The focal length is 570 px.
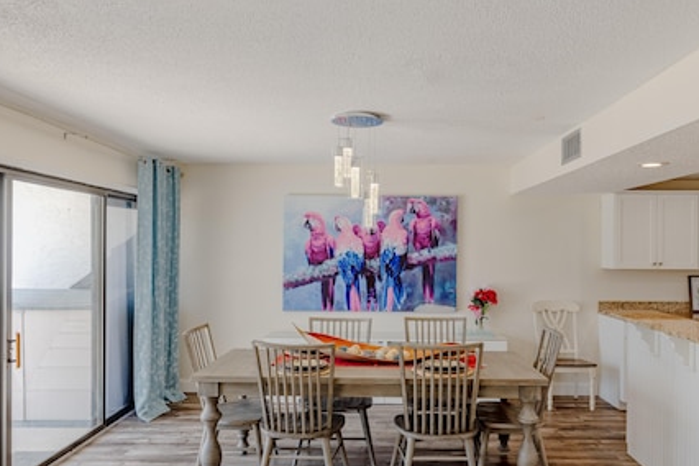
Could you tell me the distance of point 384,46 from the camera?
247 centimetres

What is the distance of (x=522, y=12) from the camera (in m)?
2.09

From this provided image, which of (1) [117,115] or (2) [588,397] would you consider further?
(2) [588,397]

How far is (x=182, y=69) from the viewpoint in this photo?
2.85 metres

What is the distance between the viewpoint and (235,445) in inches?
172

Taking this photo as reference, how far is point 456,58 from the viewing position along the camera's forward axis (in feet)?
8.50

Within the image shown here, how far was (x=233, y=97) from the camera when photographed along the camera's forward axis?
132 inches

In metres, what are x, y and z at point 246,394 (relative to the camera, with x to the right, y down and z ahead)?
(-0.63, 0.99, 3.53)

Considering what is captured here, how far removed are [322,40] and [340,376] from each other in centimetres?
194

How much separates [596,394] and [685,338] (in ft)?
9.19

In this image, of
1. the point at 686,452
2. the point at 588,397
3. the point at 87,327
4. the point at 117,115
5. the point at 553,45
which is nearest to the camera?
the point at 553,45

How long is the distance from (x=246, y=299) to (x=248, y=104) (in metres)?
2.85

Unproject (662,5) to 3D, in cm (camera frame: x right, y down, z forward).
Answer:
(111, -81, 200)

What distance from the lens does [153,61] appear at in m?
2.74

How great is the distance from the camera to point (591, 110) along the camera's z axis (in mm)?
3467

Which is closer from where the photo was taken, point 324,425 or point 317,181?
point 324,425

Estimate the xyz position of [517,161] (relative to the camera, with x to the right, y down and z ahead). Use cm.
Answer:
(163, -69, 549)

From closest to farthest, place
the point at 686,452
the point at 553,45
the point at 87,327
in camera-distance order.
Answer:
the point at 553,45, the point at 686,452, the point at 87,327

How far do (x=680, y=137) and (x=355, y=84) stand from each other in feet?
5.41

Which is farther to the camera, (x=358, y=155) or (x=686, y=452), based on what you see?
(x=358, y=155)

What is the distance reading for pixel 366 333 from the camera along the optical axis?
5407mm

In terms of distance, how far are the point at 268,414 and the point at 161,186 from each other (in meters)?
2.72

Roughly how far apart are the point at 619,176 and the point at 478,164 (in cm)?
171
